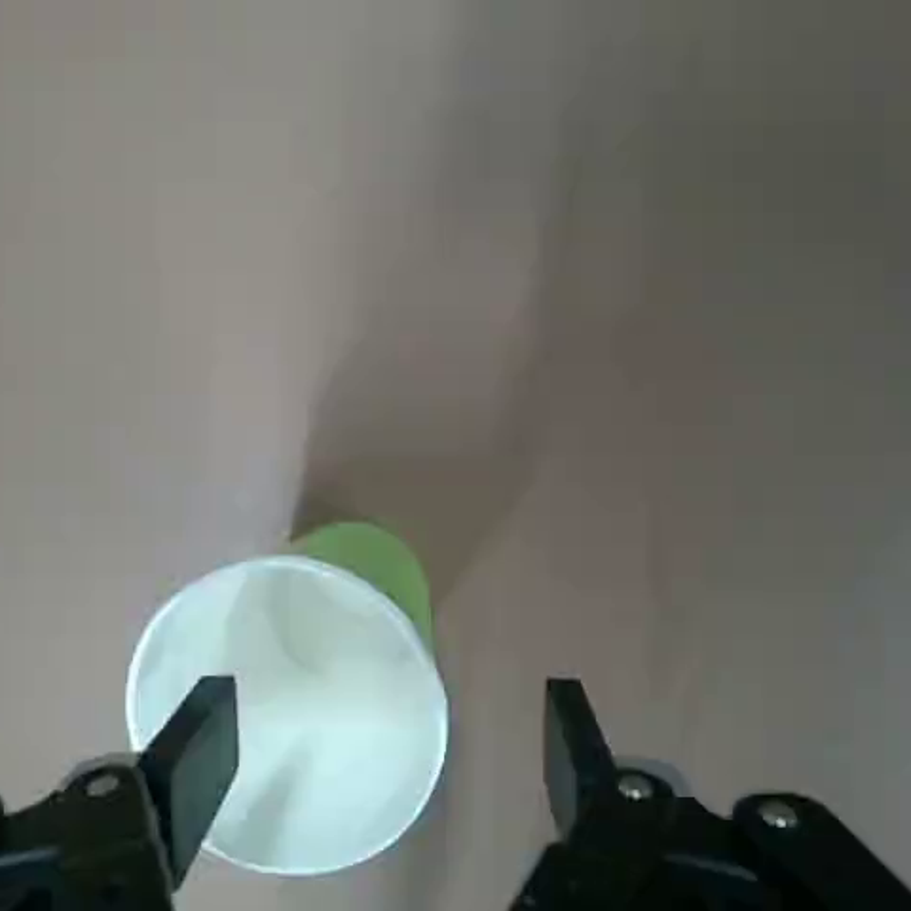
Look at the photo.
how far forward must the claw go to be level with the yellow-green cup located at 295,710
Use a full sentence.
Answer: The fingertips would draw even with the yellow-green cup located at 295,710 after a forward move of 0.063 m.
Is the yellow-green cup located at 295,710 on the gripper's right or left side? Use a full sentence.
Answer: To reach the yellow-green cup located at 295,710, the hand has to go left.
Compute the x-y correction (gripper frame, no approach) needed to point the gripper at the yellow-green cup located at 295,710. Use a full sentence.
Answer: The gripper should go 0.034 m to the left and 0.032 m down.
